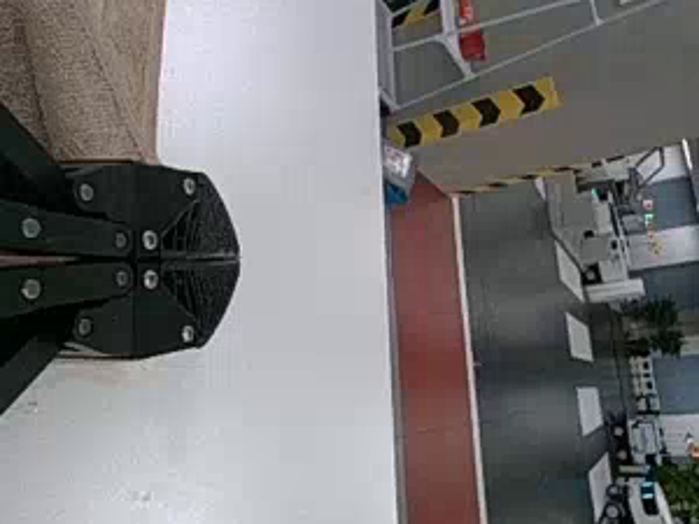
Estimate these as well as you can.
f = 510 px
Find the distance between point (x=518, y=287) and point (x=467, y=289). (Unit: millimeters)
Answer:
1360 mm
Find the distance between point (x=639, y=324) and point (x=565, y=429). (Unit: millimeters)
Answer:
10101 mm
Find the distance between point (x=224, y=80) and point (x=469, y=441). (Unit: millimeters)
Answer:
2831 mm
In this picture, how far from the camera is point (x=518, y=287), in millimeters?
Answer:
4326 mm
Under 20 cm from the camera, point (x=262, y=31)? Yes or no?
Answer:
No
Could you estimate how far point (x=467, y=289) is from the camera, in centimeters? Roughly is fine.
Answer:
318 cm
